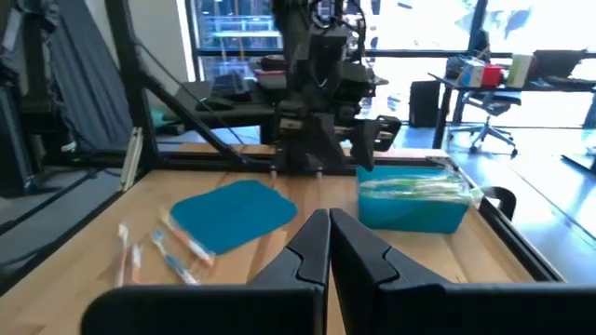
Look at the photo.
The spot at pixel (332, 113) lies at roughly 41.2 centimetres from the camera.
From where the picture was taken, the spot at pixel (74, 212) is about 199.8 centimetres away.
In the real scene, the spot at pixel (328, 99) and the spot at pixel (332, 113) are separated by 2.4 centimetres, point to point.
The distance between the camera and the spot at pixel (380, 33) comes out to 326.8 centimetres.
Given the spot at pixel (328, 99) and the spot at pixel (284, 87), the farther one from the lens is the spot at pixel (284, 87).
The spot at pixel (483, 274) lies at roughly 43.4 centimetres from the camera.
